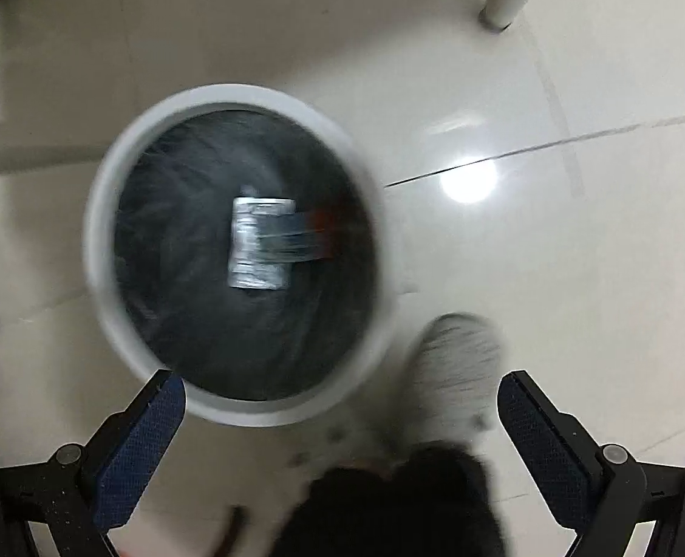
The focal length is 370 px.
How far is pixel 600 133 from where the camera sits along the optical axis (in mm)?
375

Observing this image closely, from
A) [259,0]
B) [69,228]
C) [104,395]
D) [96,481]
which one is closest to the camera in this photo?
[96,481]

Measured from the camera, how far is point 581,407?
0.47m

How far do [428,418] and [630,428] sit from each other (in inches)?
15.27

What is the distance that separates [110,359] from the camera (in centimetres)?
61.4

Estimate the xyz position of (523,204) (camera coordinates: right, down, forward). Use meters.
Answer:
(0.225, -0.090, 0.420)

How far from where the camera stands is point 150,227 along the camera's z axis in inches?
11.95

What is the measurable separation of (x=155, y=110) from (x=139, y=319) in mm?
173

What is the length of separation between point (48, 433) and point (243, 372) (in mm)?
968

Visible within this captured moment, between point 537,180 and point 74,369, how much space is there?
3.035ft

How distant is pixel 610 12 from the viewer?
318 mm

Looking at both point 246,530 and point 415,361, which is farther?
point 246,530

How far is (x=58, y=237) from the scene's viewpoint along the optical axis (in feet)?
1.88

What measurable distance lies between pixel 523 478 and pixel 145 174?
67.6 centimetres

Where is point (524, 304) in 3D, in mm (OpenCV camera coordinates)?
(239, 36, 451)

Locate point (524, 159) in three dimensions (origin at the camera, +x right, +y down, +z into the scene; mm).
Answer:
(224, -145, 405)

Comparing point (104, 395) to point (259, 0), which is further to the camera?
point (104, 395)

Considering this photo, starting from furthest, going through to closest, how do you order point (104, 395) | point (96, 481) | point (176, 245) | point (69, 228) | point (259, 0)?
point (104, 395)
point (69, 228)
point (259, 0)
point (176, 245)
point (96, 481)

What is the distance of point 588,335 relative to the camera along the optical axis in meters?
0.44

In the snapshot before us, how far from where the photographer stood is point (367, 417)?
20.71 inches

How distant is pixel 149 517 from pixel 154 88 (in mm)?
984

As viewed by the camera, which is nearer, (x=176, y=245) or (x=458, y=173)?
(x=176, y=245)

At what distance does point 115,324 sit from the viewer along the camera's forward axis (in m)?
0.27
